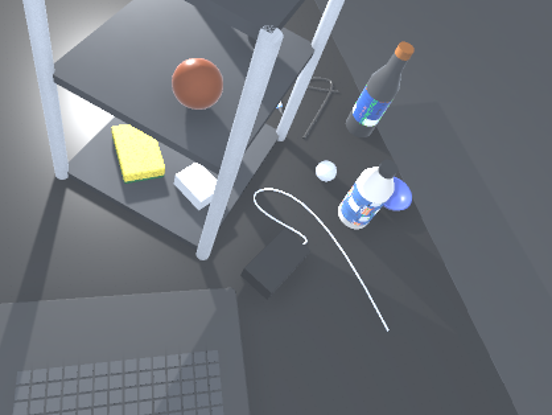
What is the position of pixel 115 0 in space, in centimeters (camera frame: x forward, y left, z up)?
(108.6, 34.8, 44.9)

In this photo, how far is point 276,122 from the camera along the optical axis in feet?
3.377

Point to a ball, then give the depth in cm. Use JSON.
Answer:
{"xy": [197, 83], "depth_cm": 62.7}

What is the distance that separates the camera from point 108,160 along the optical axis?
87.6cm

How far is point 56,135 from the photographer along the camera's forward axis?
75.3 cm

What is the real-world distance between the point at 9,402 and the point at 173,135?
0.396 metres

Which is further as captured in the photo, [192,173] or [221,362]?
[192,173]

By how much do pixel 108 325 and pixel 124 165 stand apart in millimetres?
256

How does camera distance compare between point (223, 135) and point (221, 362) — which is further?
point (221, 362)

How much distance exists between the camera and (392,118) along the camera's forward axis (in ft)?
6.697

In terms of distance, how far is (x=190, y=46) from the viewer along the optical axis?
2.409 feet

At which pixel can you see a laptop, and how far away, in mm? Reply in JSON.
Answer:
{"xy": [119, 394], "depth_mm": 711}

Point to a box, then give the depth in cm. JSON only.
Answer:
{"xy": [196, 184], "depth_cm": 86.0}

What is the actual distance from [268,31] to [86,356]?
52.0cm

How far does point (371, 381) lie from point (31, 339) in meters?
0.501

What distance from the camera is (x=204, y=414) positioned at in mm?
725

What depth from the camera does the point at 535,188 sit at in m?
2.045

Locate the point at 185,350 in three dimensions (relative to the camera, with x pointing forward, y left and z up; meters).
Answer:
(0.760, 0.130, -0.205)

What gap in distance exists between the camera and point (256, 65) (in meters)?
0.470

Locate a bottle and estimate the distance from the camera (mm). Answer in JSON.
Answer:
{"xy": [378, 93], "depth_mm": 952}
